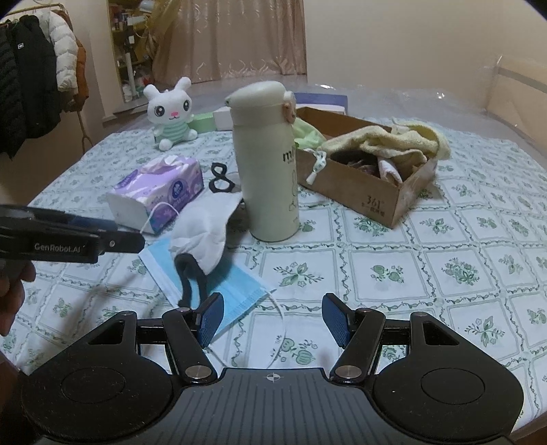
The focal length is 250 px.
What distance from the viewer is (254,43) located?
1.654 m

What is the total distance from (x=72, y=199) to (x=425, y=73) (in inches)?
66.89

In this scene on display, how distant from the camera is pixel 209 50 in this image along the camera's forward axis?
1.694 meters

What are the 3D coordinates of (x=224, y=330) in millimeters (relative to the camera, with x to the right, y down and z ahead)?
(-45, 87, 225)

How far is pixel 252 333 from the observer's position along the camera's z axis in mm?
220

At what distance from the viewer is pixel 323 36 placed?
103.7 centimetres

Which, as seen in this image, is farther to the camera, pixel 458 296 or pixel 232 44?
pixel 232 44

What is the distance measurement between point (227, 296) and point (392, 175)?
271 mm

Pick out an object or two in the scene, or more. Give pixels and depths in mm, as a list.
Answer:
- white plush rabbit (170, 113): 549 mm
- purple tissue pack (157, 191): 324 mm
- cream thermos bottle (265, 160): 250 mm
- blue surgical mask (236, 291): 256 mm
- cardboard box (369, 195): 311 mm

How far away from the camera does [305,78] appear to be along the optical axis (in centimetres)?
148.5

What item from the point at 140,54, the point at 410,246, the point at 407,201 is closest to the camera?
the point at 410,246

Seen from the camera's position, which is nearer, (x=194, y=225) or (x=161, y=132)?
(x=194, y=225)

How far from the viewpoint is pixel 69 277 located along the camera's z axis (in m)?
0.282

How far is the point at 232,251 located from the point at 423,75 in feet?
4.975

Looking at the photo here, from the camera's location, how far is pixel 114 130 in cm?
146.6

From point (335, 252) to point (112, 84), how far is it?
205.7 cm

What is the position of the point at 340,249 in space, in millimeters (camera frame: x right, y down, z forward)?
(79, 15, 290)

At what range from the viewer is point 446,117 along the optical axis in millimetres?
742
